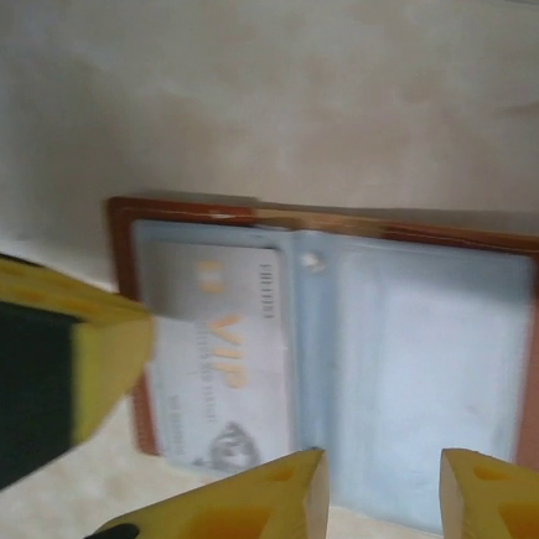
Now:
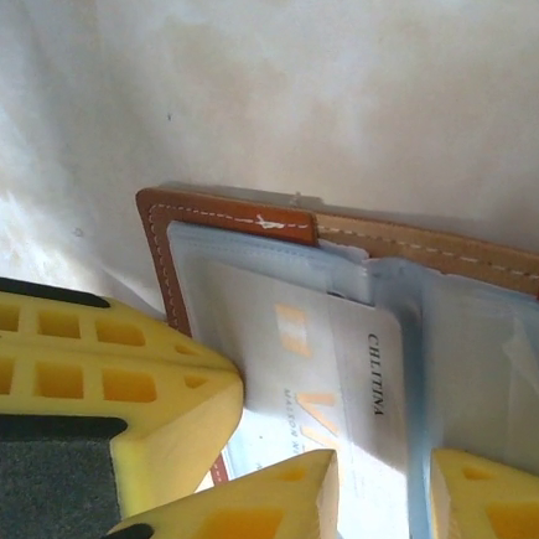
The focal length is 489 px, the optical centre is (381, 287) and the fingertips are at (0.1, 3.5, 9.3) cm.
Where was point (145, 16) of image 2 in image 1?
[139, 86]
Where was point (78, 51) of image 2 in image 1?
[68, 101]
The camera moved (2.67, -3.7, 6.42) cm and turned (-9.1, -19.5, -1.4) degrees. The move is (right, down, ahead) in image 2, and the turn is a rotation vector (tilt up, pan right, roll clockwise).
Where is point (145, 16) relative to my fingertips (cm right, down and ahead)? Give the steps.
Same point in image 1: (139, 86)
Lens distortion: small
Without the rotation = (139, 86) rotated by (9.1, 19.5, 1.4) degrees = (318, 10)
Shift in x = 318 - 145 = 173 px
Pixels from centre = 318 - 381 = -63 px
Depth = (focal length · move right - pixels from centre · move ahead) / shift = (489 · 2.67 - (-63) · 6.42) / 173 = (1305.63 - (-404.46)) / 173 = 1710.09 / 173 = 9.9 cm
Right of the camera = (x - centre x) · depth / focal length = (145 - 381) · 9.9 / 489 = -4.8 cm
Down from the camera = (y - centre y) · depth / focal length = (16 - 287) · 9.9 / 489 = -5.5 cm
Offset = (right, down, depth) - fingertips = (-4.8, -5.5, 9.9) - (0.1, 3.5, 9.3) = (-4.9, -9.0, 0.6) cm
Between the fingers? no
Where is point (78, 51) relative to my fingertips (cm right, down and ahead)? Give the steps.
Same point in image 1: (68, 101)
Lens distortion: small
Without the rotation = (68, 101) rotated by (9.1, 19.5, 1.4) degrees = (259, 34)
Shift in x = 259 - 78 = 181 px
Pixels from centre = 259 - 381 = -122 px
Depth = (focal length · move right - pixels from centre · move ahead) / shift = (489 · 2.67 - (-122) · 6.42) / 181 = (1305.63 - (-783.24)) / 181 = 2088.87 / 181 = 11.5 cm
Right of the camera = (x - centre x) · depth / focal length = (78 - 381) · 11.5 / 489 = -7.1 cm
Down from the camera = (y - centre y) · depth / focal length = (51 - 287) · 11.5 / 489 = -5.6 cm
Offset = (right, down, depth) - fingertips = (-7.1, -5.6, 11.5) - (0.1, 3.5, 9.3) = (-7.2, -9.1, 2.2) cm
Between the fingers? no
